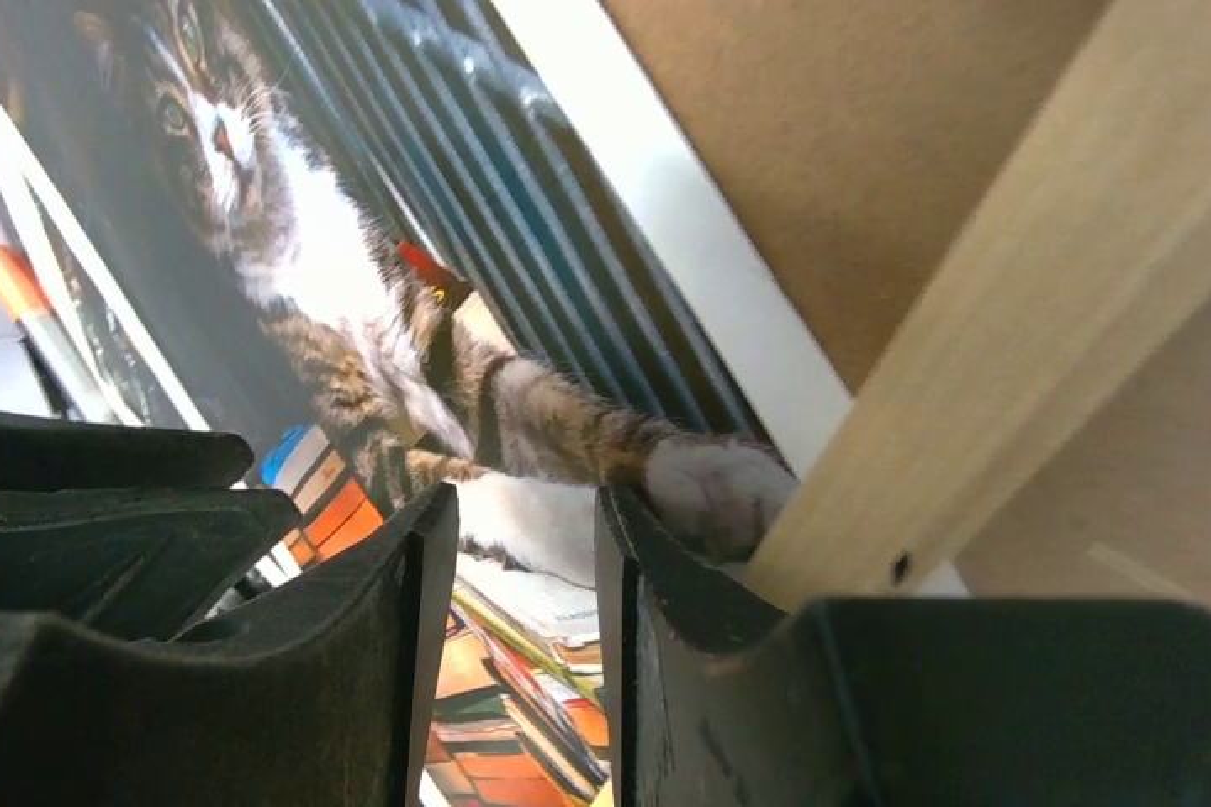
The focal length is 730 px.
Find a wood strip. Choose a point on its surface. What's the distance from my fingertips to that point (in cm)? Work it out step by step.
Where the fingertips would meet: pixel (520, 497), depth ≈ 14.9 cm
Wood strip: pixel (1121, 219), depth ≈ 6.7 cm
Ahead = object depth - fingertip depth = 6.7 - 14.9 = -8.2 cm
Right of the fingertips ≈ 6.0 cm
Down from the fingertips ≈ -3.6 cm
Straight-line distance = √(ahead² + right² + down²) = √((-8.2)² + 6.0² + (-3.6)²) = 10.8 cm
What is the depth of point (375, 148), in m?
0.15
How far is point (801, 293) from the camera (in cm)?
10.2
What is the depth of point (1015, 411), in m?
0.08
